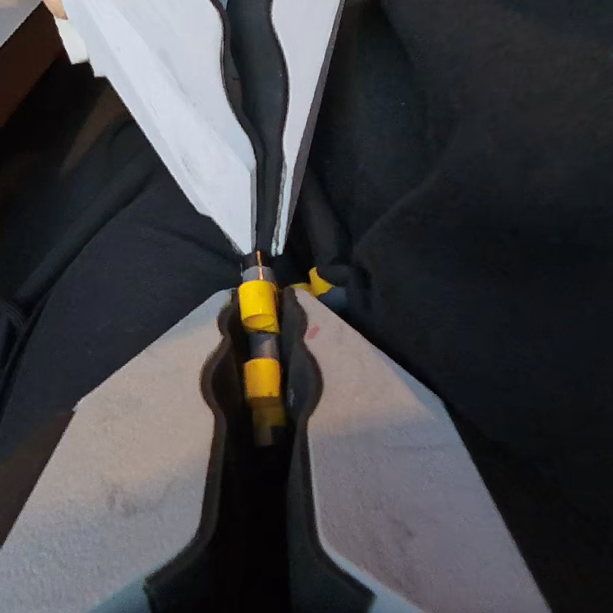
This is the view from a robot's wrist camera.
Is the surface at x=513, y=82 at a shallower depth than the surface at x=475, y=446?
no
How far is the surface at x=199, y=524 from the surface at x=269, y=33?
roughly 96mm
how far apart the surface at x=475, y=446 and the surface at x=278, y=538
roughly 53mm
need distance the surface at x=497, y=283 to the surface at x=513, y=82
roughly 35mm
